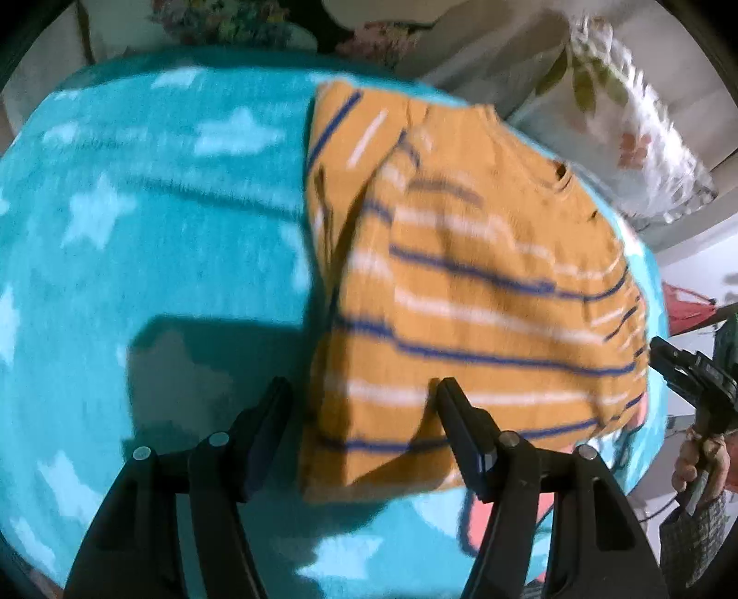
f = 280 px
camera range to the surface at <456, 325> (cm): 13.5
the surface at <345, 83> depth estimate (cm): 14.1
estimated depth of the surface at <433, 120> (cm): 17.8
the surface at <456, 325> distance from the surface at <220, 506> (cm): 12.4
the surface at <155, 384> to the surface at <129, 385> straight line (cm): 1.6
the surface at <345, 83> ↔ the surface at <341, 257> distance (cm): 12.5
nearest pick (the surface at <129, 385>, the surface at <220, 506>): surface at <220, 506>
